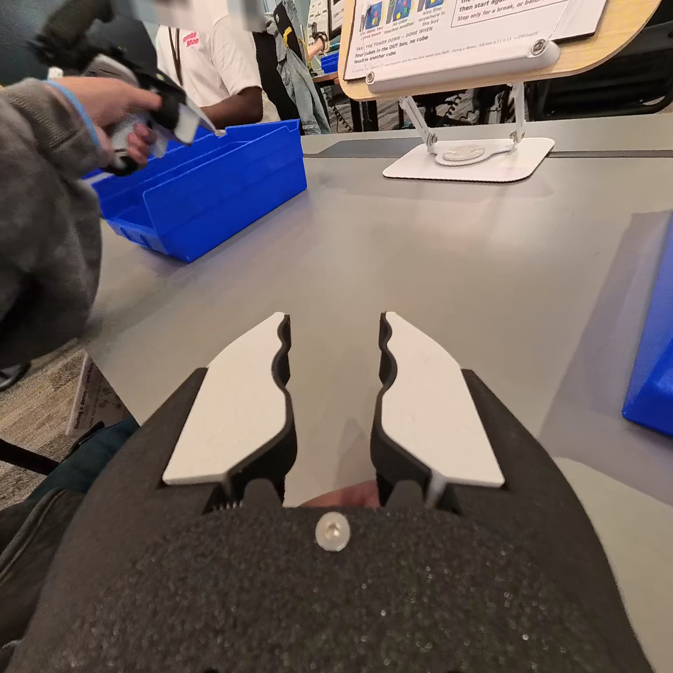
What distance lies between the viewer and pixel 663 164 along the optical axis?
32.7 cm

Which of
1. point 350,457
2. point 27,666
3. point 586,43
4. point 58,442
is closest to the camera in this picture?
point 27,666

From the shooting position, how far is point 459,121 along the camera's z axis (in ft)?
8.310

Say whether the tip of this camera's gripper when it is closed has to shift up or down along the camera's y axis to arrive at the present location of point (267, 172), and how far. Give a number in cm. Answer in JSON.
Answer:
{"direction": "up", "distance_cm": 25.0}

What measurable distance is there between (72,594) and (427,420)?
0.075 m

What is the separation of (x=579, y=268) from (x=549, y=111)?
174.2cm

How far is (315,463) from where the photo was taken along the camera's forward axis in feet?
0.578

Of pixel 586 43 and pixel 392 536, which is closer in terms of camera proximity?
pixel 392 536

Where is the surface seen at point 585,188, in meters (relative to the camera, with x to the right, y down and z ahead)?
(0.290, -0.173, 0.329)

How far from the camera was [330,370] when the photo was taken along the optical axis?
224 mm

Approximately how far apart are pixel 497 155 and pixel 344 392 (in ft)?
1.526

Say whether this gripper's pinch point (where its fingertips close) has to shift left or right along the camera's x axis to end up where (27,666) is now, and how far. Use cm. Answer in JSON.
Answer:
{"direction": "left", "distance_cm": 4.2}

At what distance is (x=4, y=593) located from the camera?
0.781 feet

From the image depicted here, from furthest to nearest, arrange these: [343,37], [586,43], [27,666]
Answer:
[343,37], [586,43], [27,666]

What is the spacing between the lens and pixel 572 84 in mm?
1254

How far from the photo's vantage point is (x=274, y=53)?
123.0cm

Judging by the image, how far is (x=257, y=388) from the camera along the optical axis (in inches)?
3.29

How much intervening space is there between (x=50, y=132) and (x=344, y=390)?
1.216 ft

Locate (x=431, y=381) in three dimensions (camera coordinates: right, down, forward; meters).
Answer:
(0.029, 0.014, 0.087)

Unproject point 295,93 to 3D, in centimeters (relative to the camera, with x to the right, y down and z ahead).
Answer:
(-18.1, -106.7, 124.2)

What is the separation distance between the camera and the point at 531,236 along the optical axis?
28.7 cm

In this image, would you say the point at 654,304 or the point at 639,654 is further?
the point at 654,304

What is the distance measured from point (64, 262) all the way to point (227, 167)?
0.746ft

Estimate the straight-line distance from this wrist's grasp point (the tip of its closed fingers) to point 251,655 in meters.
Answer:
0.119

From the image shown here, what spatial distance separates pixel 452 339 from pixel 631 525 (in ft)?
0.431

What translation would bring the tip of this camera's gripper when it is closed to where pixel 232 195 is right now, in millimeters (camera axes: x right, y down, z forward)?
(-152, -198, 272)
